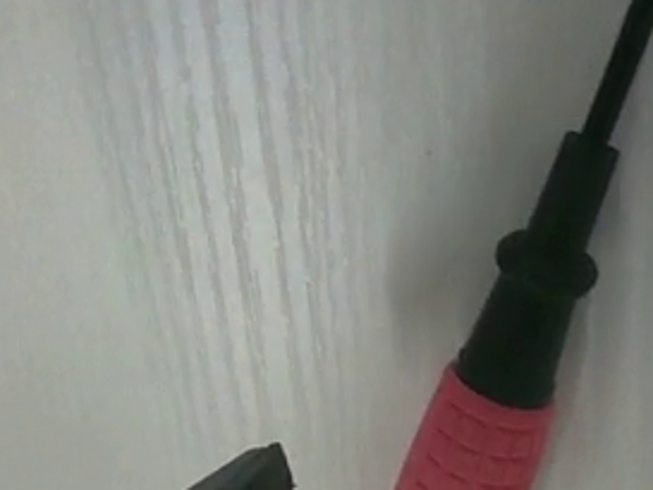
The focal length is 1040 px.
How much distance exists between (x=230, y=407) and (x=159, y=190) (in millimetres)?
41

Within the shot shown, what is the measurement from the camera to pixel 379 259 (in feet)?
0.57

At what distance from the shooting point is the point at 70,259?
18.9cm

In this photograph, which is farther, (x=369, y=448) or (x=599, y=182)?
(x=369, y=448)

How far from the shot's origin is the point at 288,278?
7.10 inches

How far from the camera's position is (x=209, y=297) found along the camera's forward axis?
18.5 cm

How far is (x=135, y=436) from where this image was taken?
20.0cm

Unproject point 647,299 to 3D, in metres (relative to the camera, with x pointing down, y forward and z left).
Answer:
(0.009, 0.166, -0.053)

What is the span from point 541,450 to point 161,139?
3.14 inches

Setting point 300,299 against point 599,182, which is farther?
point 300,299

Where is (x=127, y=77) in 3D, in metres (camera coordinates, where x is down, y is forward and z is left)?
(-0.025, 0.174, 0.030)

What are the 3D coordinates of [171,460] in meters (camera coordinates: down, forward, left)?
(0.041, 0.200, 0.028)

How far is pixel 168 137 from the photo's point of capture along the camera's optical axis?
0.18m

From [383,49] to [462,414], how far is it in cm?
5.8

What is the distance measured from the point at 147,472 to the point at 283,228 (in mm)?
59

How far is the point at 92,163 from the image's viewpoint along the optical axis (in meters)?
0.18

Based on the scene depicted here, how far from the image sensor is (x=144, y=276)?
187mm

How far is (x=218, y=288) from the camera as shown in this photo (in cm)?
18.4

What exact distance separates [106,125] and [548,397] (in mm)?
83
